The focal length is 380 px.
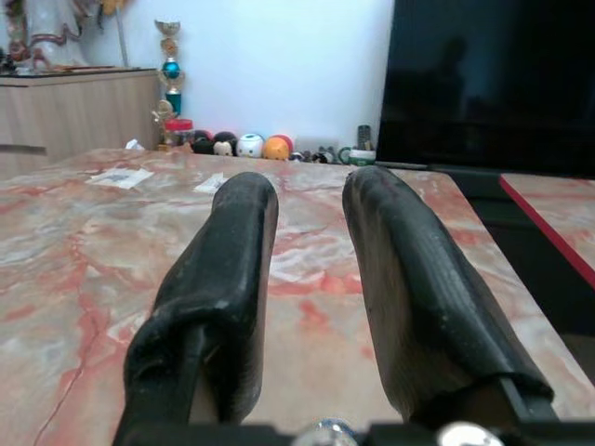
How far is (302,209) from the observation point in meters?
0.620

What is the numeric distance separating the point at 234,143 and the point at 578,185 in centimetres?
106.5

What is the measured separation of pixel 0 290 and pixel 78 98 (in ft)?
2.718

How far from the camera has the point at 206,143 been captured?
137.8 centimetres

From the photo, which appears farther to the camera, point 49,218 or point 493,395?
point 49,218

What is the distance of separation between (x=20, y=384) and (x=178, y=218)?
313 mm

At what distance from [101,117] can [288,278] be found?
3.260 feet

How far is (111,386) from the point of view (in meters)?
0.287

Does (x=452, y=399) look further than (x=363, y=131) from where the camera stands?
No

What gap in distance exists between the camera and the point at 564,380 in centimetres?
30.8

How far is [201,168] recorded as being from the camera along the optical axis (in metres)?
0.820

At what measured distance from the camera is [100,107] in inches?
44.61

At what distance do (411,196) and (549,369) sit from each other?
33.5 cm

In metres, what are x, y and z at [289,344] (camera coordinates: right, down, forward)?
(-0.007, 0.112, 0.335)

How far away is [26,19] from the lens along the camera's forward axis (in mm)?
1156

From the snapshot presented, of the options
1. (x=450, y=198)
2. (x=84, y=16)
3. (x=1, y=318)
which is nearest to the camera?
(x=1, y=318)

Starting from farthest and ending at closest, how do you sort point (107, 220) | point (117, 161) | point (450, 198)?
point (117, 161), point (450, 198), point (107, 220)

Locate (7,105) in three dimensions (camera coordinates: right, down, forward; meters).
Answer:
(-0.717, -0.282, 0.928)

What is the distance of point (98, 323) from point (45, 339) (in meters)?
0.042

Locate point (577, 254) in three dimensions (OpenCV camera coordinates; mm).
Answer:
(368, 46, 488)

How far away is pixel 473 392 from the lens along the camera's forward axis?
0.216ft

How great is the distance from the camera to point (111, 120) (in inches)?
46.55

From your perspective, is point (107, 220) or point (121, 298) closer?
point (121, 298)
